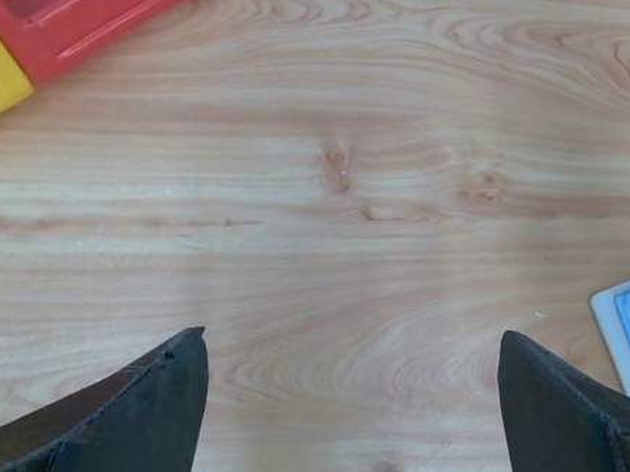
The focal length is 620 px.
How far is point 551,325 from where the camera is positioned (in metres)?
0.352

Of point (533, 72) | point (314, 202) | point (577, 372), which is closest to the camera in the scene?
point (577, 372)

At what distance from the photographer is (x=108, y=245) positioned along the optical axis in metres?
0.326

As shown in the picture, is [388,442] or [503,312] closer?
[388,442]

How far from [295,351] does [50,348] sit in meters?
0.122

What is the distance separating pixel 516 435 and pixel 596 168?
29.5 cm

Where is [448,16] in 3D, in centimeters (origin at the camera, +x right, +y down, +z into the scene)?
(8.3, -13.5, 38.2)

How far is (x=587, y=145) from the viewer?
1.242 ft

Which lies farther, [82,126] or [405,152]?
[405,152]

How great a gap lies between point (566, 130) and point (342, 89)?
5.59 inches

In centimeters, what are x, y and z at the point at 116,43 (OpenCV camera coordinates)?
(-10.7, -10.4, 34.9)

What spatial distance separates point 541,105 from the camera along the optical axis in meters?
0.379

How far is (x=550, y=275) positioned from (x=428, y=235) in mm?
78

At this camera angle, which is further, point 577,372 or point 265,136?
point 265,136

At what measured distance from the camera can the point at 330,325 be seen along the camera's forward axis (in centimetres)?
33.4

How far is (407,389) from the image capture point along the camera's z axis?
33.3 centimetres

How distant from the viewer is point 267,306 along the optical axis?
33.1cm

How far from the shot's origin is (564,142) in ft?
1.237

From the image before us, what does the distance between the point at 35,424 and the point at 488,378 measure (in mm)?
291

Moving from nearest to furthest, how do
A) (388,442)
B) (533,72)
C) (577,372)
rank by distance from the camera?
(577,372) < (388,442) < (533,72)

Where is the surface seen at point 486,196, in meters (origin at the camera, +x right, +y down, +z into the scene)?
(0.102, -0.023, 0.362)

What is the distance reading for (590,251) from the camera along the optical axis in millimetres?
365

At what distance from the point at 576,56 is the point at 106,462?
39.0 cm
